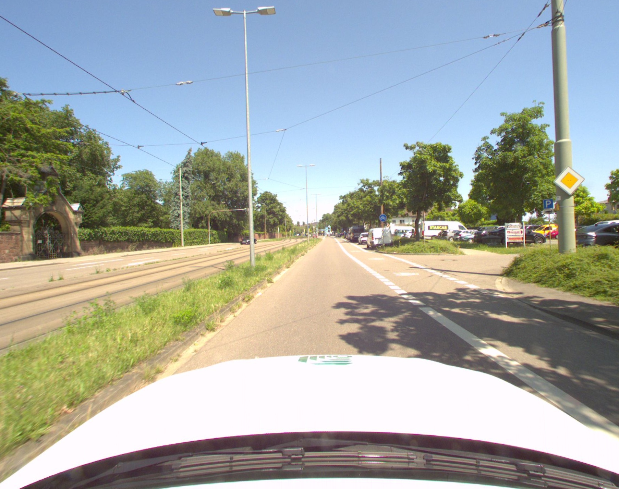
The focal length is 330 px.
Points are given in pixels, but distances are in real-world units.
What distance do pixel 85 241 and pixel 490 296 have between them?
30.6 meters

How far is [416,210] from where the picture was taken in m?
29.5

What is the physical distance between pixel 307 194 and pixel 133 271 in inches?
1103

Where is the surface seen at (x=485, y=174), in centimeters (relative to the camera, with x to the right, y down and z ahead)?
(1281, -501, 2343)

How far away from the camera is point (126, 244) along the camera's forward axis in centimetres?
3378

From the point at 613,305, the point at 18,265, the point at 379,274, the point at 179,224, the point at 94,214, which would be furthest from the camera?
the point at 179,224

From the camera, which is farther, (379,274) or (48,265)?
(48,265)

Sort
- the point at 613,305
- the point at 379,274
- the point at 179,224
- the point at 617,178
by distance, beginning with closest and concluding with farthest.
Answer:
the point at 613,305
the point at 379,274
the point at 617,178
the point at 179,224

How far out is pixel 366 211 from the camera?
152 feet

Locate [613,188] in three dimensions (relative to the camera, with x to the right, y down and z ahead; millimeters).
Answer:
(32000, -5829, 33507)

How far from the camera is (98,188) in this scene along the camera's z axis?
30.6 meters

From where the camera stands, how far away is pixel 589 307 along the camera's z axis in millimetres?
6099

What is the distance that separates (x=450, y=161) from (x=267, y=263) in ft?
48.7

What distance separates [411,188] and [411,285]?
1870 centimetres

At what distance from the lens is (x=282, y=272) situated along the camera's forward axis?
43.2ft

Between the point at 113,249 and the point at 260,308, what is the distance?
99.6ft

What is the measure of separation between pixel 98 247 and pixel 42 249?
3.99 meters

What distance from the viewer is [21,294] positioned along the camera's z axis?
1048 centimetres

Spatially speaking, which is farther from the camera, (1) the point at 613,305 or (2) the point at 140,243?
(2) the point at 140,243

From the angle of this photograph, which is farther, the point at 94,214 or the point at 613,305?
the point at 94,214

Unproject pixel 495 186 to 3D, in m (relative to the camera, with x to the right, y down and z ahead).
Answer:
(14.94, -4.61, 25.92)

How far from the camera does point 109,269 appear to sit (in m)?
16.9

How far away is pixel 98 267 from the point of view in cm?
1904
